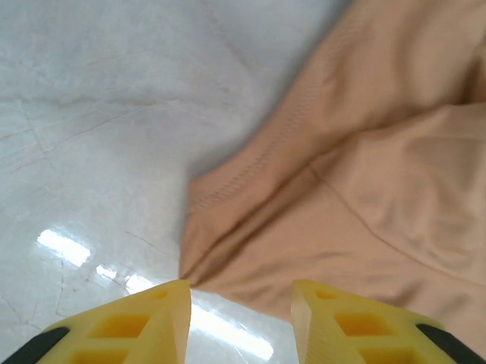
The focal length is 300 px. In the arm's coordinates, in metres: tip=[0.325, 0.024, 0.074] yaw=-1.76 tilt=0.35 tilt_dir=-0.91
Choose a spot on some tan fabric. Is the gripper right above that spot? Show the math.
Tan fabric: pixel (364, 190)
Going straight down, the gripper lands at: (213, 233)
Error right in the picture ≈ 0.082 m
Error up in the picture ≈ 0.017 m
Picture right, in the arm's axes = (cos(yaw), sin(yaw)) = (cos(-1.76), sin(-1.76)) = (-0.188, -0.982)
Picture up, in the arm's axes = (-sin(yaw), cos(yaw)) = (0.982, -0.188)
Move = error right × picture right + error up × picture up = 0.082 × (-0.188, -0.982) + 0.017 × (0.982, -0.188) = (0.001, -0.084) m
New position = tip + move = (0.325, 0.024) + (0.001, -0.084) = (0.326, -0.060) m
Length of the move = √(0.001² + (-0.084)²) = 0.084 m
Lined up (within 0.02 m)? 0.084 ≥ 0.02, so no
